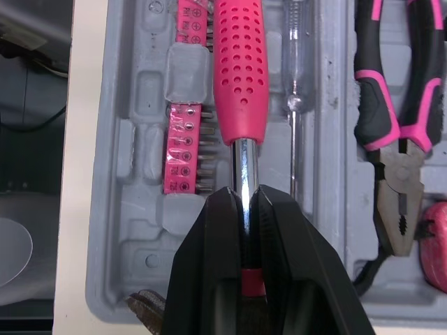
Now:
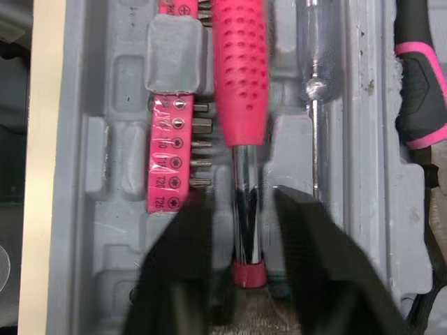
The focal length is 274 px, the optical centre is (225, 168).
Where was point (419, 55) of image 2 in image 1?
[372, 80]
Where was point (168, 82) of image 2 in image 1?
[182, 94]
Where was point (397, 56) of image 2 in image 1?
[356, 80]
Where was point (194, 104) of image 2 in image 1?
[201, 111]
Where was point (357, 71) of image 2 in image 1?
[325, 91]
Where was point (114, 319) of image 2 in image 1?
[133, 279]
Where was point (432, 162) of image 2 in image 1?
[380, 161]
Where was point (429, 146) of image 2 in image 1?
[378, 149]
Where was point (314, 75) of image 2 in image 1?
[294, 92]
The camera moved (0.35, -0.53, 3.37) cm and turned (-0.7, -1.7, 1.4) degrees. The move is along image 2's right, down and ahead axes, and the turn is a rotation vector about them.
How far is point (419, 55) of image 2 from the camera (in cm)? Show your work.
In image 1: (372, 80)
Lens distortion: small
Without the rotation = (372, 80) rotated by (0.7, 1.7, -1.4) degrees = (381, 71)
Shift in x = 381 - 419 = -38 px
Pixels from centre = 381 - 225 = 156 px
Depth = (focal length * move right - pixels from centre * move ahead) / shift = (274 * 0.35 - 156 * 3.37) / (-38) = (95.9 - 525.72) / (-38) = -429.82 / (-38) = 11.3 cm
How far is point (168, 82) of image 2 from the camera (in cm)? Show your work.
In image 1: (182, 94)
Lens distortion: small
Without the rotation = (182, 94) rotated by (0.7, 1.7, -1.4) degrees = (188, 92)
Shift in x = 188 - 168 = 20 px
Pixels from centre = 188 - 225 = -37 px
Depth = (focal length * move right - pixels from centre * move ahead) / shift = (274 * 0.35 - (-37) * 3.37) / 20 = (95.9 - (-124.69)) / 20 = 220.59 / 20 = 11.0 cm
